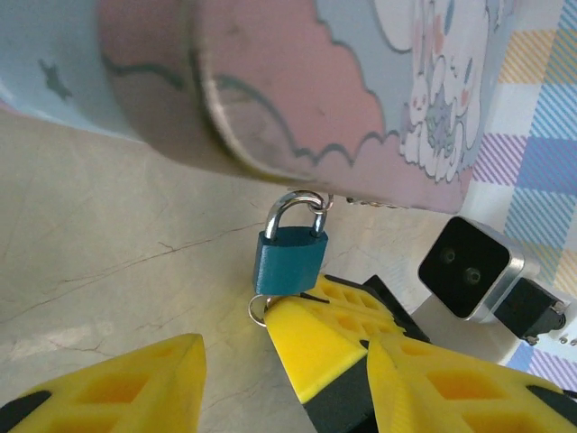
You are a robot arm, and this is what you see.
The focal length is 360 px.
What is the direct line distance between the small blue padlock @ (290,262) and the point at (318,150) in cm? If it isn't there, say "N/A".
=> 7.3
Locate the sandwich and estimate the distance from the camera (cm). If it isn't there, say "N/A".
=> N/A
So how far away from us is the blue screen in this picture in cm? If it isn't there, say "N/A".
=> N/A
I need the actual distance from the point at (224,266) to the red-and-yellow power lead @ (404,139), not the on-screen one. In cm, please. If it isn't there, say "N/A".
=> N/A
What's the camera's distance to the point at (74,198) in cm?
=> 9.5
